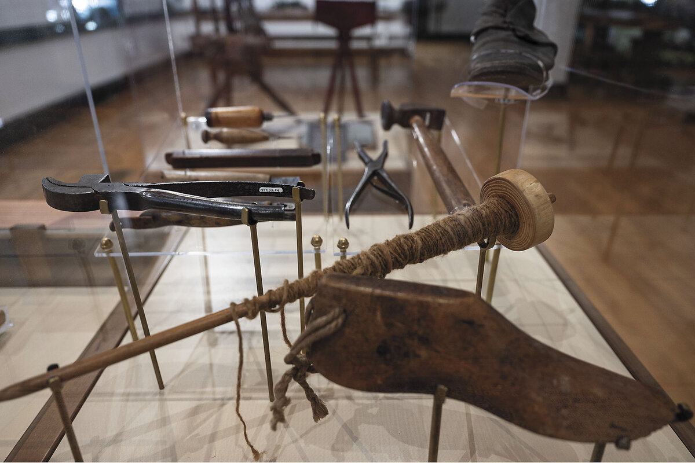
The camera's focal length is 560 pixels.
The depth of the black metal pliers located at (172, 197) is 43.4 centimeters.
The distance between the lens and the point at (473, 376) is 36.7 centimeters.
From the look of it, the brass display stand located at (259, 292) is 46.8 centimeters from the camera.
Between the point at (319, 329) and the point at (183, 365), the more distant from the lens is the point at (183, 365).
In this image, the depth of the point at (20, 335) is roughly 55.3 centimeters.
